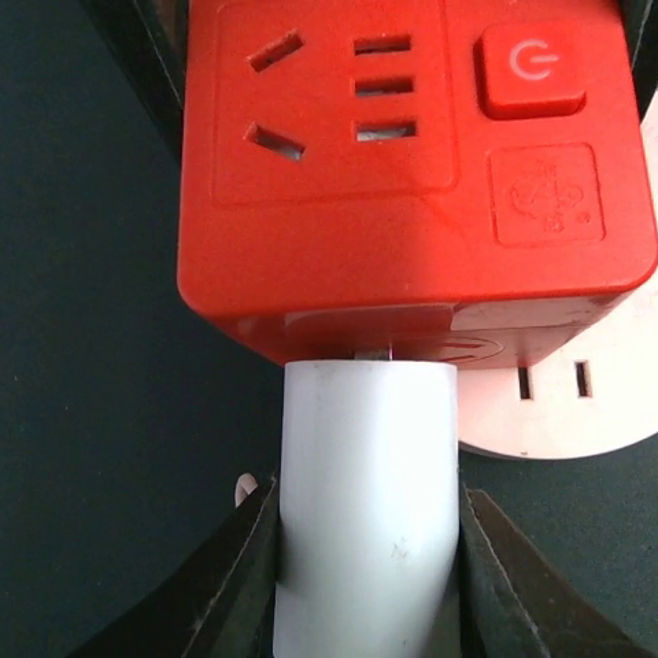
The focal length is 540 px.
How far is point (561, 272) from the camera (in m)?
0.06
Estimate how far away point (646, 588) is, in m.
0.14
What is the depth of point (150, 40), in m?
0.07
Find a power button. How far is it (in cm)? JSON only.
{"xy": [528, 58], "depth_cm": 6.4}
